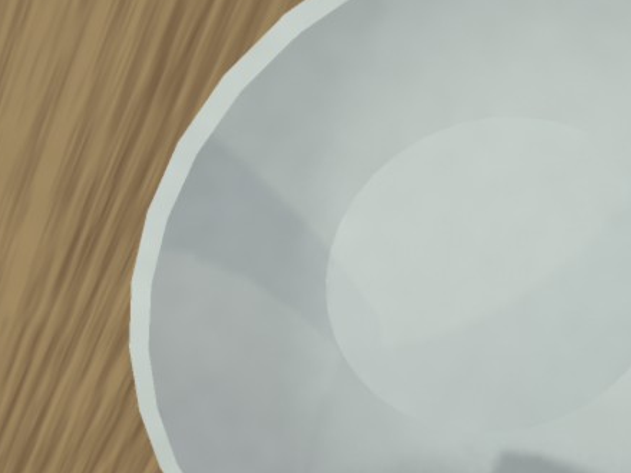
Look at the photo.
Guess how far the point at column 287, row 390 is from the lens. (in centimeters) About 12.1 centimeters.
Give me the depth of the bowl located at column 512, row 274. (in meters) About 0.122 meters.
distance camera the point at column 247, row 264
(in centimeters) About 11.0 centimeters.
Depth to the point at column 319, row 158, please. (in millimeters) About 107 millimeters.
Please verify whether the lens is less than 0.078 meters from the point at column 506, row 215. Nope.
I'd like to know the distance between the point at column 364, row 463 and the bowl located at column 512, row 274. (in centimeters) About 5.0 centimeters.
